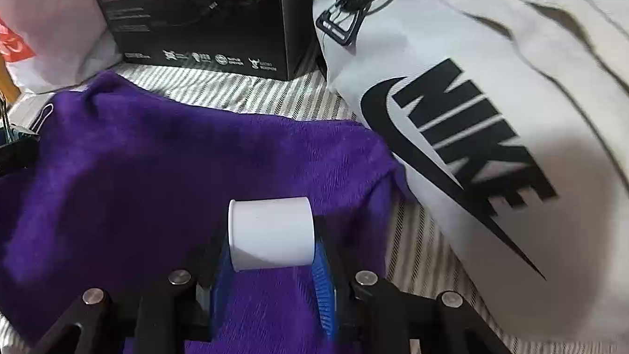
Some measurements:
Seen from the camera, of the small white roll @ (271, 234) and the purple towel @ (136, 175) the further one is the purple towel.
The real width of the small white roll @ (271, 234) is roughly 3.1cm.
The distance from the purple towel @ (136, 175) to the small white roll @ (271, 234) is 15.5cm.
